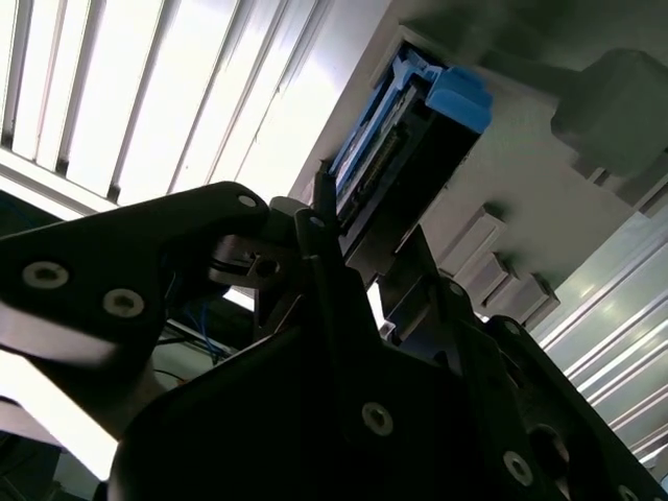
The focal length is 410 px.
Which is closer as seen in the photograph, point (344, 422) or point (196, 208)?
point (344, 422)

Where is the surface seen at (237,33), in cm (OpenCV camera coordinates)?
(-5.8, -12.9, 24.8)

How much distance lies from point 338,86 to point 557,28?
126 millimetres

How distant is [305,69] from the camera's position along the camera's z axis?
254 mm

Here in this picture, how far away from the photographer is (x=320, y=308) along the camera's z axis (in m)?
0.084

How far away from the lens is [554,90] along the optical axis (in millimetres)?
138

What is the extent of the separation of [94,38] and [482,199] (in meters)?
0.269

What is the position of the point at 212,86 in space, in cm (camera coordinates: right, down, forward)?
(-7.8, -10.4, 26.4)

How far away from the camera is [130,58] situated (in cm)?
26.0

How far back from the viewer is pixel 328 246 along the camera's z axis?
0.356ft

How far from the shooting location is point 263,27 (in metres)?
0.245

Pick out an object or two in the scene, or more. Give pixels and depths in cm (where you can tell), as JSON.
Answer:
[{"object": "disk", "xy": [418, 116]}, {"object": "holder", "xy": [501, 177], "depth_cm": 26.8}]

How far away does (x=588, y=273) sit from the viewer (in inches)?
11.92

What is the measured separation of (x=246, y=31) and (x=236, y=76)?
27 millimetres

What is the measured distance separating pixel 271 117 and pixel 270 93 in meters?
0.015

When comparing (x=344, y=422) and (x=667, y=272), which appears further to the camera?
(x=667, y=272)

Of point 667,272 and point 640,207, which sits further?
point 667,272

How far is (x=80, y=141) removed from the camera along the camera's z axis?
11.45 inches
